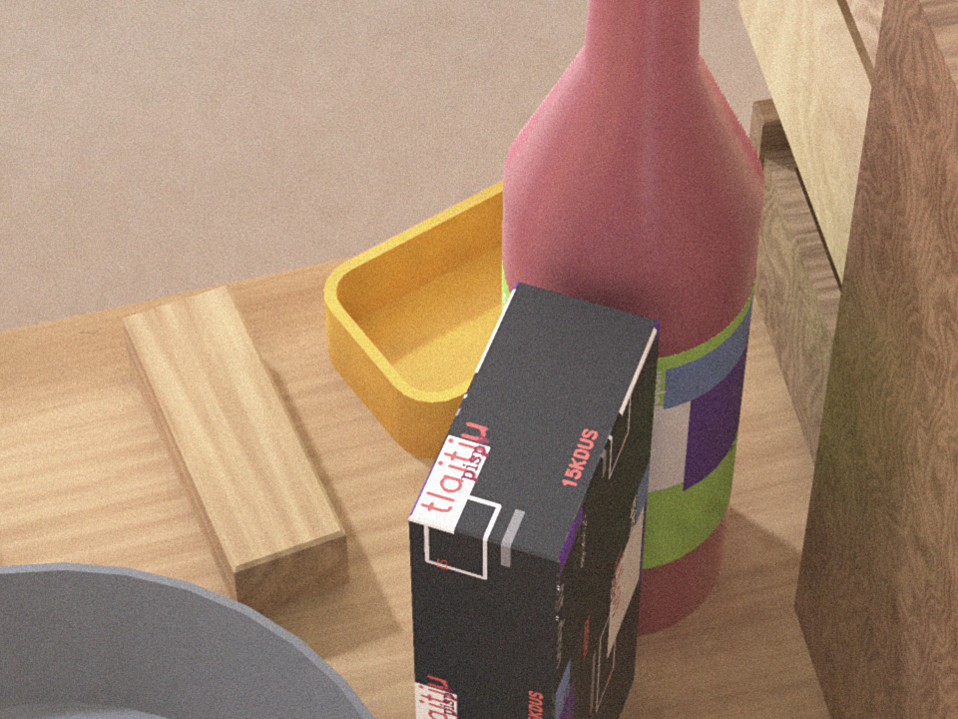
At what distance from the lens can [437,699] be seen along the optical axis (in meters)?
0.84

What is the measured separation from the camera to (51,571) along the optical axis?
0.94 m

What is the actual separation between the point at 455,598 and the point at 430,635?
0.078ft

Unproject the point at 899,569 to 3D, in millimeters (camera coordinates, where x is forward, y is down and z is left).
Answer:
(836, 60, -120)

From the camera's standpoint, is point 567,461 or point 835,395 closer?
point 567,461

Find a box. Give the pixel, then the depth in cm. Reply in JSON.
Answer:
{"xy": [538, 519], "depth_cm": 77.1}

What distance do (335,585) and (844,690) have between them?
17.5 cm

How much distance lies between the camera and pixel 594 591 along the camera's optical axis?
2.725 feet

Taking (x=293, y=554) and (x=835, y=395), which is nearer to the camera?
(x=835, y=395)

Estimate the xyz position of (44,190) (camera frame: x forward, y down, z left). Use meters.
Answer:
(1.250, -0.072, 0.186)

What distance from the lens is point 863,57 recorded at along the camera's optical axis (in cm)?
98.2

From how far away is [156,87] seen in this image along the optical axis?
1221 millimetres

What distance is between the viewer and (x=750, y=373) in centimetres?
104.1

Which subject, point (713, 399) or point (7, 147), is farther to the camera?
point (7, 147)

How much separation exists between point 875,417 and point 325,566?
0.22 metres

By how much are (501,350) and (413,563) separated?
0.212ft

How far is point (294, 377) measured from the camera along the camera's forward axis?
1.04 m

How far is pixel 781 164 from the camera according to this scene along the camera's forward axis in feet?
3.26
